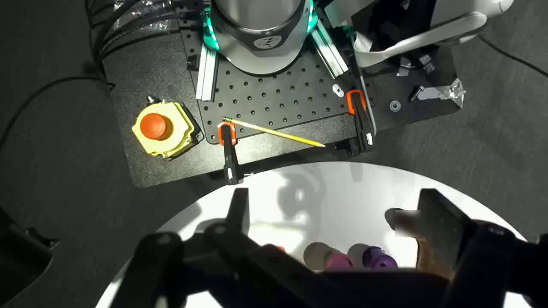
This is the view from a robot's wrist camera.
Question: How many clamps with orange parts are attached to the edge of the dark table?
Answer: Two

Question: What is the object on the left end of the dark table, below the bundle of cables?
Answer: An emergency stop button

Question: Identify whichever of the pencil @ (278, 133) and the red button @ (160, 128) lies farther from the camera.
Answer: The pencil

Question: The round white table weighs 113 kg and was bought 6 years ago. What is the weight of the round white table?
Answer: 113 kg

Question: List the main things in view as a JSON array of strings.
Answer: ["emergency stop button", "pencil", "clamps", "robot base", "perforated metal plate", "cables", "dark table", "round white table", "purple object", "pink object", "gripper fingers"]

